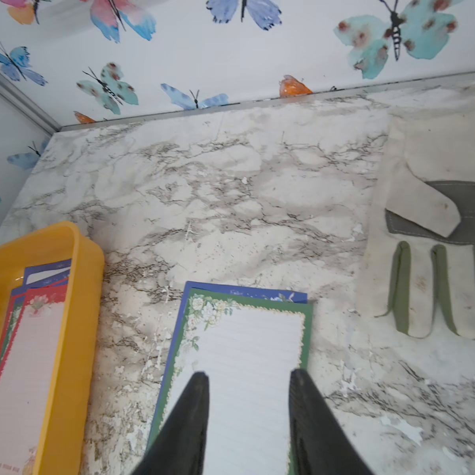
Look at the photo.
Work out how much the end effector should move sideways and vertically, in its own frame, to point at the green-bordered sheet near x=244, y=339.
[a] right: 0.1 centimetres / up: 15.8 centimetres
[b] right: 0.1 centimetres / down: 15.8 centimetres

[b] right: 0.1 centimetres / down: 15.8 centimetres

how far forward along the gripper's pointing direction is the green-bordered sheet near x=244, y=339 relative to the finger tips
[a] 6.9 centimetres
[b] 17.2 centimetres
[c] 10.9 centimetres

[b] 17.2 centimetres

